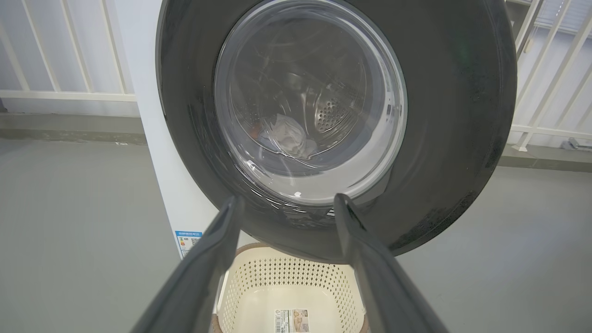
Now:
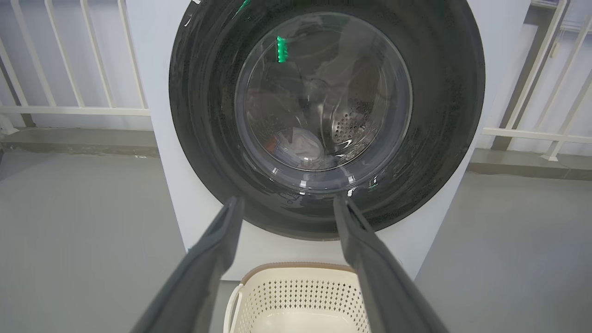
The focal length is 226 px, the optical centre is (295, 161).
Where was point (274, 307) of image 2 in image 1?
[259, 284]
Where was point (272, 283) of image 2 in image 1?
[257, 261]
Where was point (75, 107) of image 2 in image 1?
[50, 92]
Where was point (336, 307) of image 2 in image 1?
[317, 282]
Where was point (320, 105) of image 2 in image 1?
[303, 93]
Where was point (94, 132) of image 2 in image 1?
[71, 118]
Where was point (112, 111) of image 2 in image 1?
[90, 96]
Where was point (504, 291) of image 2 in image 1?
[470, 266]
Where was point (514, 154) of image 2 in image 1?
hidden
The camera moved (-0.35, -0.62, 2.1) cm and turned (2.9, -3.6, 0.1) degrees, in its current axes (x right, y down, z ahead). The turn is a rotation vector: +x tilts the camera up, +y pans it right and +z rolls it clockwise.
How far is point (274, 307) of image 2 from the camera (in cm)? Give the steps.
Match in image 1: (259, 284)
Lens distortion: small
Corrected for the turn = (259, 284) rotated by (-2.9, 3.6, -0.1) degrees = (273, 298)
Disparity in y = 298 − 307 = -9 px, too small to triangulate
Depth ≈ 50.7 cm
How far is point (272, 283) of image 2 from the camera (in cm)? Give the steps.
Match in image 1: (257, 261)
Lens distortion: small
Corrected for the turn = (257, 261) rotated by (-2.9, 3.6, -0.1) degrees = (271, 274)
Disparity in y = 274 − 283 = -9 px, too small to triangulate
Depth ≈ 48.8 cm
